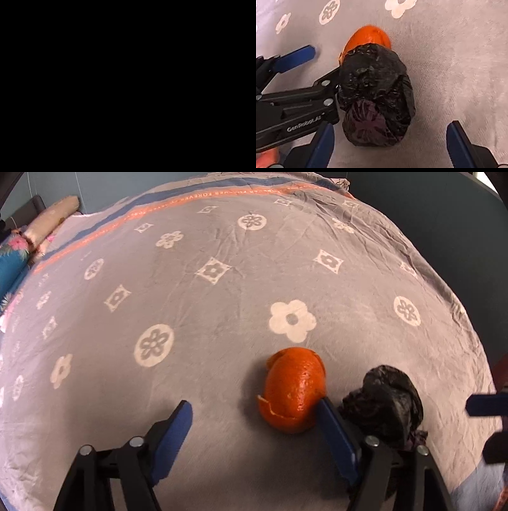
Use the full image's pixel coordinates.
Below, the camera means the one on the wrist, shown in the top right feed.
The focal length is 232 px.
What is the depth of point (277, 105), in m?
0.169
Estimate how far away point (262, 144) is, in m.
0.142
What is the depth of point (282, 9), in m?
0.448
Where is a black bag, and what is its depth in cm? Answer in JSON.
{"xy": [375, 102], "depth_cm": 17.3}
